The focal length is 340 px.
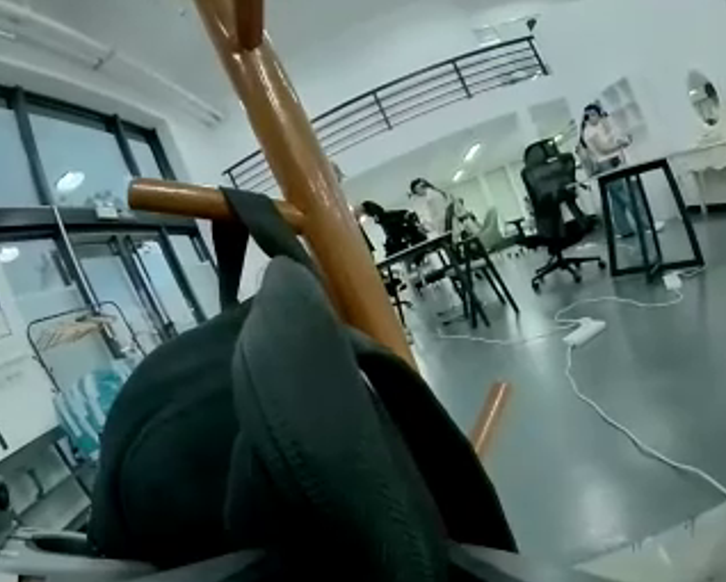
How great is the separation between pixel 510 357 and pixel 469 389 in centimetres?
32.8

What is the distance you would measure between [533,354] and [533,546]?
1153mm

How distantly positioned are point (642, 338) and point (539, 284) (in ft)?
5.531

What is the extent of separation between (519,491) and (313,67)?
22.257 ft

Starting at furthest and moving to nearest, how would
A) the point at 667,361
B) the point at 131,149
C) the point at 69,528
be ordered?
the point at 131,149, the point at 69,528, the point at 667,361

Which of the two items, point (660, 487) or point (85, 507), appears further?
point (85, 507)

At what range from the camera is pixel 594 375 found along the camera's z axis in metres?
1.197

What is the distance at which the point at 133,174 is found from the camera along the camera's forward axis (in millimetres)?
4346

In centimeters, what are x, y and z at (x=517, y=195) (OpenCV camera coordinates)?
(253.9, -167.4, 555.8)

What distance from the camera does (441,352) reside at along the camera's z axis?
231.6 cm

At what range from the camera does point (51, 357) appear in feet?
7.211

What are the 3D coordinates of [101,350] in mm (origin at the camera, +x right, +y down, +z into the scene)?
(-2452, 446, 2752)

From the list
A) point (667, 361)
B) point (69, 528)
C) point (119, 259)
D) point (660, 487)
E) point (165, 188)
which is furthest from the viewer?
point (119, 259)

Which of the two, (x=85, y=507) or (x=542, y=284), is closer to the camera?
(x=85, y=507)

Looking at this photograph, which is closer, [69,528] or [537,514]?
[537,514]

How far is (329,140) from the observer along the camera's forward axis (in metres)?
5.997

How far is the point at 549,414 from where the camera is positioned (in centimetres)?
111.5

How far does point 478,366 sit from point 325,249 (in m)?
1.827

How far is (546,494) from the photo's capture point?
2.505ft

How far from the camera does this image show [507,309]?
2584 mm

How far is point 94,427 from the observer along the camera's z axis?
150.9 cm

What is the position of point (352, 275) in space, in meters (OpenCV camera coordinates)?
(-0.005, -0.009, 0.186)

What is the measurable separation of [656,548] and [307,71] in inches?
277.27
